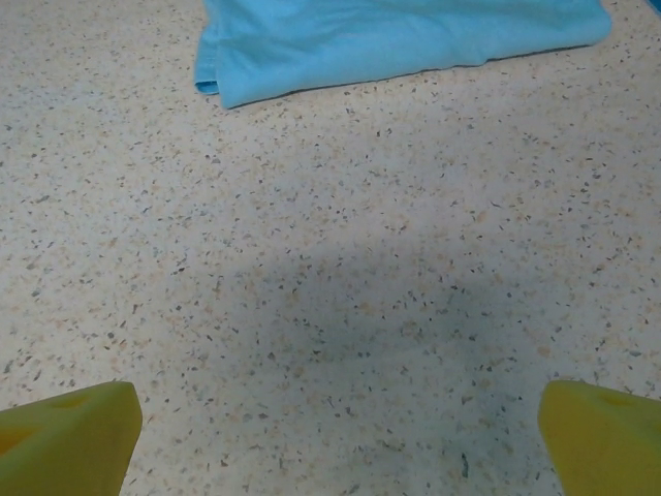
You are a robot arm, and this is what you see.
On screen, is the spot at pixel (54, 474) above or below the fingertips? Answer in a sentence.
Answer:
The spot at pixel (54, 474) appears below the fingertips in the image.
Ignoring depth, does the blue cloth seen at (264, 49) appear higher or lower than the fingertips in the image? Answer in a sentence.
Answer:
In the image, the blue cloth seen at (264, 49) appears higher than the fingertips.
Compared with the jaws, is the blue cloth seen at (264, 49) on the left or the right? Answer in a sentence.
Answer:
To reach the blue cloth seen at (264, 49), the hand has to go left.
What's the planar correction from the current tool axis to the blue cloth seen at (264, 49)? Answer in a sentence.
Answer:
Aligning the claw with the blue cloth seen at (264, 49) in the gripper frame takes 1.7 in to the left and 2.9 in up.
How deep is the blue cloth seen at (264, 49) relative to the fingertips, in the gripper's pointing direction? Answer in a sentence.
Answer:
The approach depth from the fingertips to the blue cloth seen at (264, 49) is about 8.1 in.
